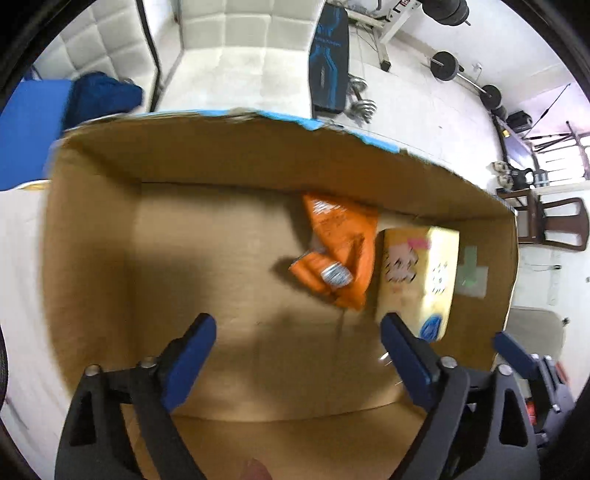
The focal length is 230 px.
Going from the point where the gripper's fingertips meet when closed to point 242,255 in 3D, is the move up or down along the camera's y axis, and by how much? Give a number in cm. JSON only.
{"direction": "up", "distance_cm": 3.0}

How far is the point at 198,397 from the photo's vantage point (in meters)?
0.202

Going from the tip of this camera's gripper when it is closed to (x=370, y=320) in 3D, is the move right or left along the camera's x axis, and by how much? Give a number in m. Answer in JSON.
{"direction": "right", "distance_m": 0.087}

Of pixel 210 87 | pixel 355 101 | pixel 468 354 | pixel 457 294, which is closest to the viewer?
pixel 468 354

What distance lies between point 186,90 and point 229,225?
58.4 cm

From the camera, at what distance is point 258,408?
0.221m

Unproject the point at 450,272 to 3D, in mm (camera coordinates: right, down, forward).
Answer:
(142, 20, 175)

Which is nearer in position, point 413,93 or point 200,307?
point 200,307

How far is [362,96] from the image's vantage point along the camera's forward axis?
3.412 ft

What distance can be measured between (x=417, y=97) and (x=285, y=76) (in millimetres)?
1187

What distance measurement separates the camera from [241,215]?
204 millimetres

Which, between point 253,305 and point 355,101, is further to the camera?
point 355,101

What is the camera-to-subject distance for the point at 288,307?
0.729 feet

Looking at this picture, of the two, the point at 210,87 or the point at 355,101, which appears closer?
the point at 210,87

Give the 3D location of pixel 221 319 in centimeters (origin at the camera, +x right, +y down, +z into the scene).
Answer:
(-7.4, 6.7, 20.6)

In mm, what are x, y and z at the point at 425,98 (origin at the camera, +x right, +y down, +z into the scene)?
(926, -1100, 1156)

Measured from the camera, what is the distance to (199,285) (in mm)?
199

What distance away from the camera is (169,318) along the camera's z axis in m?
0.192

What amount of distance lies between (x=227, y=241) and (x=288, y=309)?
8.9 centimetres

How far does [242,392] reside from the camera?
0.215m

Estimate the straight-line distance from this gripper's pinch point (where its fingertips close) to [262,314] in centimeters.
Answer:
9.6

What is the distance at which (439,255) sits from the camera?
6.72 inches

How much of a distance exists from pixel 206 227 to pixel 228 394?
0.606 feet

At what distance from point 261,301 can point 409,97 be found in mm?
1620

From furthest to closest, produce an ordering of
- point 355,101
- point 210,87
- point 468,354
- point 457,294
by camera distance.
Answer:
point 355,101 > point 210,87 > point 457,294 > point 468,354

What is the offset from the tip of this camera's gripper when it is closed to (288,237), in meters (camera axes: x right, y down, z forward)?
(-0.008, -0.048, 0.086)

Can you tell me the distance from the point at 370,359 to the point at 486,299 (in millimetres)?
159
